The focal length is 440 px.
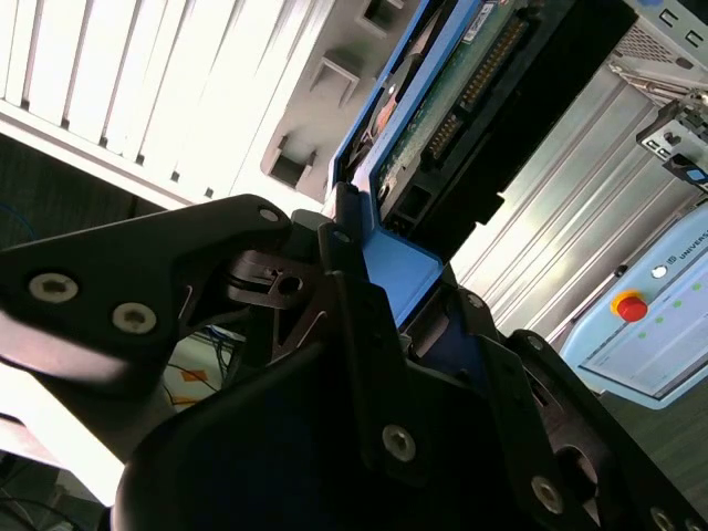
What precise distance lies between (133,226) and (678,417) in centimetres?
245.1

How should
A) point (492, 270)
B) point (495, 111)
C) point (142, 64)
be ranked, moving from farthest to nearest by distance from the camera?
point (492, 270) → point (142, 64) → point (495, 111)

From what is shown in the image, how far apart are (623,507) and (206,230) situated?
4.03 inches

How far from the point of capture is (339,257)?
0.110m

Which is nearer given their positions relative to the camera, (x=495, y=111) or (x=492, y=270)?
(x=495, y=111)

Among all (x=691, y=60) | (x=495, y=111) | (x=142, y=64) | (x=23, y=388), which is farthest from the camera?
(x=142, y=64)

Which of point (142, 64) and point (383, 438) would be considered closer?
point (383, 438)

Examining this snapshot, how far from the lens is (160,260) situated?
0.082 m

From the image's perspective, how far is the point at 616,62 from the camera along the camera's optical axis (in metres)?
0.376

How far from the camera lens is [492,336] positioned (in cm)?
11.6

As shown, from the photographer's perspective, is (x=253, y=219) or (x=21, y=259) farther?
(x=253, y=219)

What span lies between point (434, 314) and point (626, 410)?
7.190 ft

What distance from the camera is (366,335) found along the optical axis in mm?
84

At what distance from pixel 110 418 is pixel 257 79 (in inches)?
16.63

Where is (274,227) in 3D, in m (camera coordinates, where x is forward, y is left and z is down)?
(0.107, 0.019, -0.009)

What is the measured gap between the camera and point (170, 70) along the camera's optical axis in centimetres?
42.7

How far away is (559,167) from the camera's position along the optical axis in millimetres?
474

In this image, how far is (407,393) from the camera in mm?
77

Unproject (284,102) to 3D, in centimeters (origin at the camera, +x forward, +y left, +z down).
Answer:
(44.2, 6.9, -16.3)

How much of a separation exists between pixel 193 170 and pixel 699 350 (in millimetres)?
677

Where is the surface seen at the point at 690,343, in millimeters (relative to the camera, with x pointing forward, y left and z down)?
(565, -441, 105)

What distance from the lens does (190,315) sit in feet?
0.316

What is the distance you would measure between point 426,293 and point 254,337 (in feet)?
4.015
